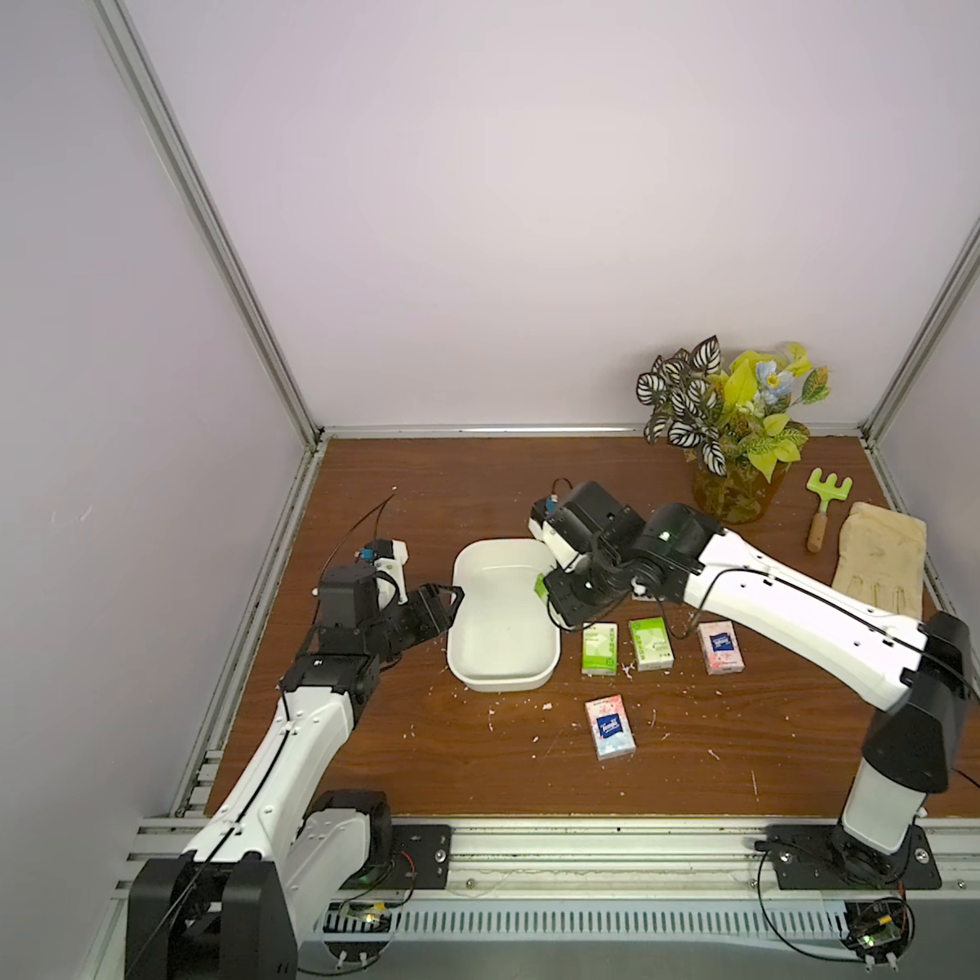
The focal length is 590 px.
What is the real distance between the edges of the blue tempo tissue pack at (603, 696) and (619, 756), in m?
0.08
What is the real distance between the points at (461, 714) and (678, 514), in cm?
51.9
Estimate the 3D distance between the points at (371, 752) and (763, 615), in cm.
62.0
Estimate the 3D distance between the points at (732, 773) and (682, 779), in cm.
7.2
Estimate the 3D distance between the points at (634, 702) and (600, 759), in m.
0.10
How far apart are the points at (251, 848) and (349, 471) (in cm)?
83.5
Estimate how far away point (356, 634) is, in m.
0.65
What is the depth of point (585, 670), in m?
0.90
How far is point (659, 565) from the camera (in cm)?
51.9
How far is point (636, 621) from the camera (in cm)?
93.2
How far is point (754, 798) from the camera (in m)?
0.80
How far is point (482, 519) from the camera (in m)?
1.10
